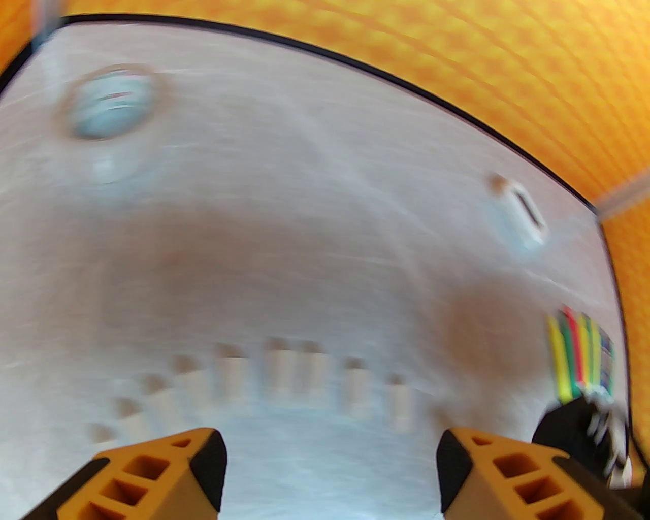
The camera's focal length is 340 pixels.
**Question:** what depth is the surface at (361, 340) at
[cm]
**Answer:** Around 24.7 centimetres.

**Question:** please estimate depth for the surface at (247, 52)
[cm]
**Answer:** Depth: 30.7 centimetres.

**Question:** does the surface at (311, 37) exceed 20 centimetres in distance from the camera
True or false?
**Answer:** true

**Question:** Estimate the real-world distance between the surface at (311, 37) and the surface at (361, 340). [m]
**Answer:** The distance is about 0.371 metres.

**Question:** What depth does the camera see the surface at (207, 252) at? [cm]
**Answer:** Approximately 22.2 centimetres.

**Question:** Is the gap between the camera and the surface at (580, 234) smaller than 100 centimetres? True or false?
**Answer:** true

